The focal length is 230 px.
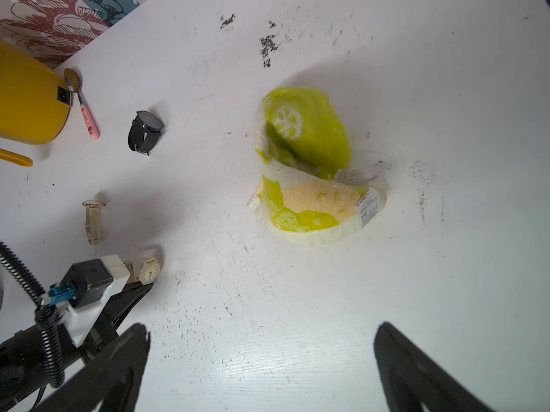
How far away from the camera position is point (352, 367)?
26.8cm

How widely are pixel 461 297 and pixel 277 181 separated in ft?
0.720

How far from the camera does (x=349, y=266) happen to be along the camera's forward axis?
0.279m

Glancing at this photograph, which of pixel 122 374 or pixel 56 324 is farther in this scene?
pixel 56 324

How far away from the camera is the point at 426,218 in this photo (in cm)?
26.2

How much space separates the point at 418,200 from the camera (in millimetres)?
266

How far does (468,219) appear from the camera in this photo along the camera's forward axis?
251 mm

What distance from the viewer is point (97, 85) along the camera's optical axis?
1.457ft

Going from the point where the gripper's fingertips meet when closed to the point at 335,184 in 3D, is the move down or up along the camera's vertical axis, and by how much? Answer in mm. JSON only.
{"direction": "up", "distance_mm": 68}

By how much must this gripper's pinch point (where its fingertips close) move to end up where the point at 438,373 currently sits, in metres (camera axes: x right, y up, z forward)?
(0.053, 0.004, -0.024)

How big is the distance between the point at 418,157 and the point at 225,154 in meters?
0.247

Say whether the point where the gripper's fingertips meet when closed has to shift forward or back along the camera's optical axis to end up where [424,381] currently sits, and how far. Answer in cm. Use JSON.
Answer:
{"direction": "back", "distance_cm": 2.5}

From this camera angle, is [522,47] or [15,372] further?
[522,47]

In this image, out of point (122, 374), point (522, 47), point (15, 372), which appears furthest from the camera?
point (522, 47)

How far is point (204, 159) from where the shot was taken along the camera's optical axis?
13.87 inches

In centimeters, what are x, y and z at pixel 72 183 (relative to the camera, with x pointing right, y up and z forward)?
(-40.7, 4.2, 43.9)

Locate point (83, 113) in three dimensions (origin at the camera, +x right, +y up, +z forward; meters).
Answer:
(-0.378, 0.170, 0.431)

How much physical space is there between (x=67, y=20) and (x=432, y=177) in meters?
0.707

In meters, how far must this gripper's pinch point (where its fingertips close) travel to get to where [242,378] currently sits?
0.265

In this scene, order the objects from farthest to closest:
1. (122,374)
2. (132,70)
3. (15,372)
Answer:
(132,70) → (15,372) → (122,374)

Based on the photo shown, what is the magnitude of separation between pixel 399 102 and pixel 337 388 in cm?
31.6

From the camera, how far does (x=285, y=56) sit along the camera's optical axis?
0.329 metres

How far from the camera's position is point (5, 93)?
36.2 cm

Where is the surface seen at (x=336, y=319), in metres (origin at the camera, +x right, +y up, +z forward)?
(0.071, -0.124, 0.278)

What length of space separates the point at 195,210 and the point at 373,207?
0.808ft

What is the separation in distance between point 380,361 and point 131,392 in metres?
0.095

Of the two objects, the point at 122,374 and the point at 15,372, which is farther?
the point at 15,372
